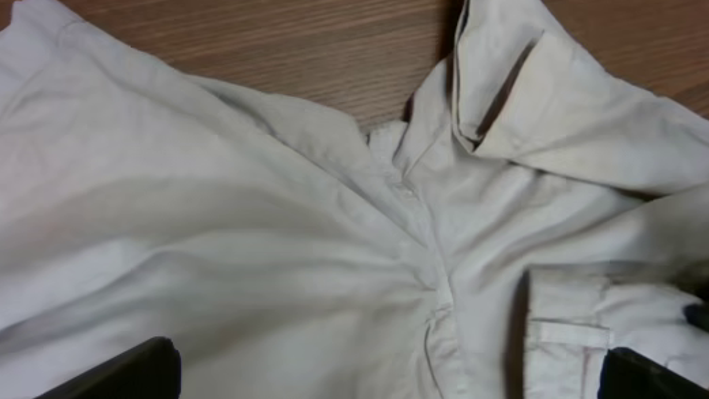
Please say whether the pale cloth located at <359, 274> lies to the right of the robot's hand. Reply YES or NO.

NO

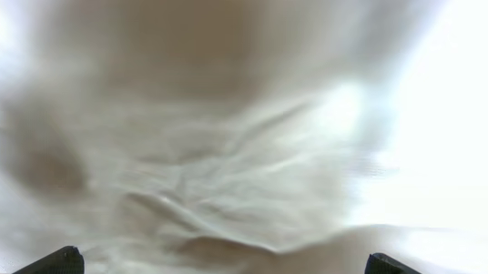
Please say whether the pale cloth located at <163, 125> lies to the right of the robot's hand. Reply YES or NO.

NO

